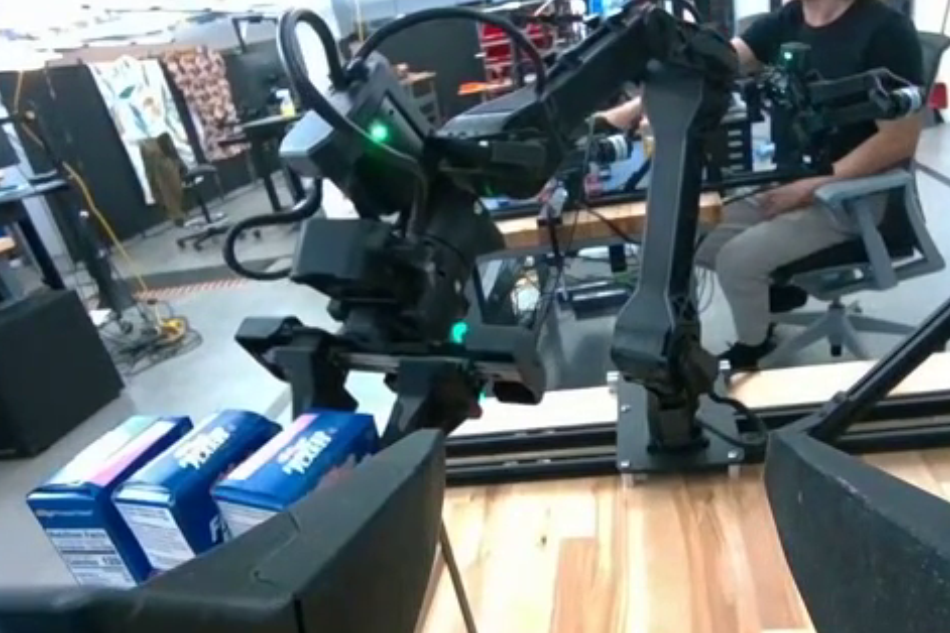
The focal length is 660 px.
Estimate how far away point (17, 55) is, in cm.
385.6
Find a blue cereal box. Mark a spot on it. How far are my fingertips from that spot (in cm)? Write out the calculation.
Where the fingertips would meet: pixel (615, 462), depth ≈ 11.0 cm
Blue cereal box: pixel (319, 446), depth ≈ 31.6 cm
Forward = object depth - fingertip depth = 31.6 - 11.0 = 20.6 cm
Right of the fingertips ≈ -12.4 cm
Down from the fingertips ≈ 2.9 cm
Total distance = sqrt(forward^2 + right^2 + down^2) = sqrt(20.6^2 + (-12.4)^2 + 2.9^2) = 24.2 cm
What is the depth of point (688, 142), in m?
0.57
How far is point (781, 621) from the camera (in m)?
0.49
